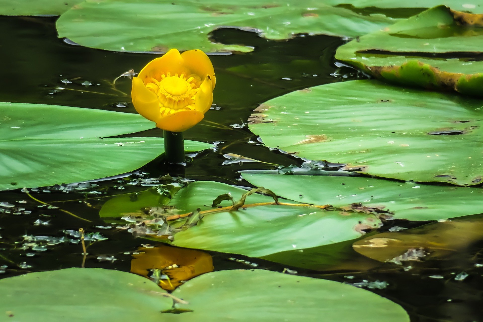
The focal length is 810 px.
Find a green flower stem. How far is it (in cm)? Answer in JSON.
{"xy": [174, 147], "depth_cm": 52.8}
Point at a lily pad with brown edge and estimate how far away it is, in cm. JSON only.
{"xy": [262, 223], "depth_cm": 45.6}
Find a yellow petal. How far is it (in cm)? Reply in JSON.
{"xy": [180, 120], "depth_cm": 49.0}
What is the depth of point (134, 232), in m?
0.453
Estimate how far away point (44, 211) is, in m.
0.474
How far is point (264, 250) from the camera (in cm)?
43.3
